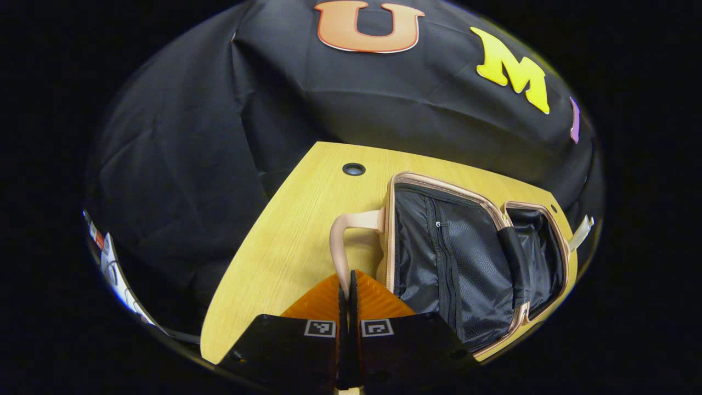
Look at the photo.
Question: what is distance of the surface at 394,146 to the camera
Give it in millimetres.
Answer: Estimated at 448 mm.

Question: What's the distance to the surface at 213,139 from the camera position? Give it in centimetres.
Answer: Around 32.6 cm.

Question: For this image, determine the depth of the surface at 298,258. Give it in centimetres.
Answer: Approximately 21.0 cm.

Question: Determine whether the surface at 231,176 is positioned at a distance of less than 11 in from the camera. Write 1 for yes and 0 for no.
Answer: 0

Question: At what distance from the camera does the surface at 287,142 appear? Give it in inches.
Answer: Approximately 19.0 in.

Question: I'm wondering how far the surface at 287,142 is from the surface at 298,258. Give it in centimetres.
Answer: I'd say 41.4 cm.

